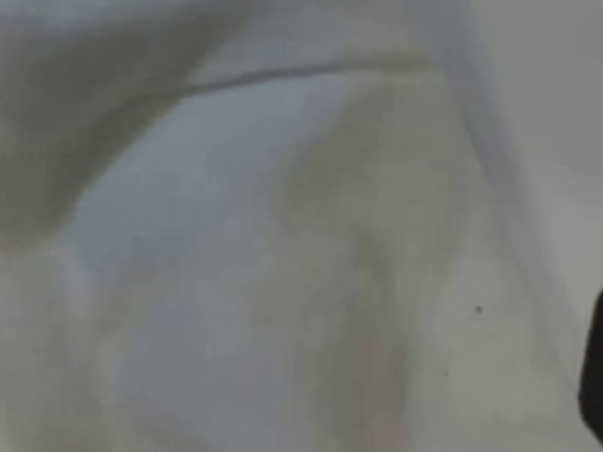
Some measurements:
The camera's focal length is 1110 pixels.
<question>Estimate how far from the lens the towel near (204, 167) is. A rough figure will do. Tell me briefly.</question>
<answer>From the viewpoint of this photo, the towel near (204, 167) is 19 centimetres away.</answer>
<question>Compare the depth of point (155, 419) and point (498, 144). Which is farther? Tell me briefly.</question>
<answer>Looking at point (155, 419) and point (498, 144), the one further back is point (498, 144).</answer>
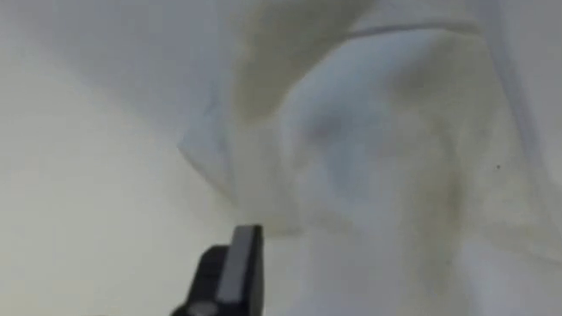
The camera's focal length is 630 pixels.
<question>Estimate how far from the lens the towel near (400, 126) is. A rough figure will do. Tell me briefly.</question>
<answer>From the viewpoint of this photo, the towel near (400, 126) is 20 centimetres away.</answer>
<question>Compare the depth of point (391, 61) and point (39, 200). Which is farther? Tell me briefly.</question>
<answer>Looking at point (391, 61) and point (39, 200), the one further back is point (39, 200).</answer>
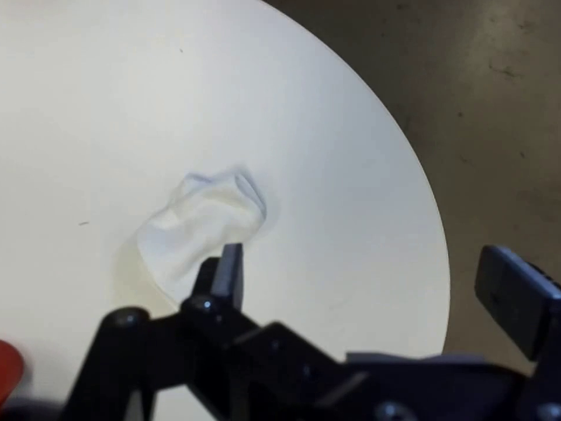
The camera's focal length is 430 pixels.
<question>Estimate how far from the lens point (453, 185) is. A rough figure will do. Tell me briefly.</question>
<answer>From the viewpoint of this photo, point (453, 185) is 153 centimetres away.</answer>
<question>Compare the depth of point (37, 104) and point (487, 40). Which is farther? Tell me briefly.</question>
<answer>Looking at point (37, 104) and point (487, 40), the one further back is point (487, 40).</answer>
